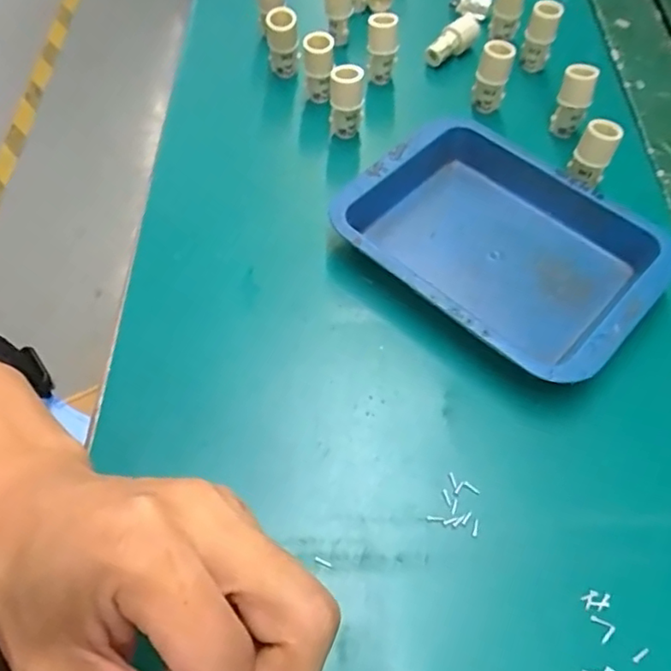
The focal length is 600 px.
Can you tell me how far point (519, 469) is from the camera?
0.868 feet

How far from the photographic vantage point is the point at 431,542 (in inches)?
10.08

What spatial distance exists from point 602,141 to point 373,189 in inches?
5.04

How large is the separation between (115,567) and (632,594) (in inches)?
8.07

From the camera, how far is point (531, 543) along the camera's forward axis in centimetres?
25.4

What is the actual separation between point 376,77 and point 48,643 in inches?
14.63

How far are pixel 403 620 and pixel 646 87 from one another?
376 mm

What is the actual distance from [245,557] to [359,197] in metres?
0.219

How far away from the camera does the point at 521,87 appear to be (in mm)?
425

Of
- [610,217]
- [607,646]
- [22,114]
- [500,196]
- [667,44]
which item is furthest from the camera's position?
[22,114]

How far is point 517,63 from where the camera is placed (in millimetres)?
428

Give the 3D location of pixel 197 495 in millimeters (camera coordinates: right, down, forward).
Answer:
(-39, 46, 172)

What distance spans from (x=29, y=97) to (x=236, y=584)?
1543 mm

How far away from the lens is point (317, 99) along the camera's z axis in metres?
0.397

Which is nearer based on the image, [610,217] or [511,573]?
[511,573]

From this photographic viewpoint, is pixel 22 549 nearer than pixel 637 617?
Yes

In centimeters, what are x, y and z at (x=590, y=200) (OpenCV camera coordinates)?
(14.0, -7.4, 33.0)

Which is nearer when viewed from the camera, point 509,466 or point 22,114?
point 509,466

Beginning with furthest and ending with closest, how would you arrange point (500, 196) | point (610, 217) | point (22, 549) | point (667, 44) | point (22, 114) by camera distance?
point (22, 114)
point (667, 44)
point (500, 196)
point (610, 217)
point (22, 549)

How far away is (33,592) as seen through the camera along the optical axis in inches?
6.22

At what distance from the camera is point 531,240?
0.348 metres

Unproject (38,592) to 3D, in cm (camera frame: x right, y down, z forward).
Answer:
(-7.7, 6.7, 15.7)

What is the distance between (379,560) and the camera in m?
0.254
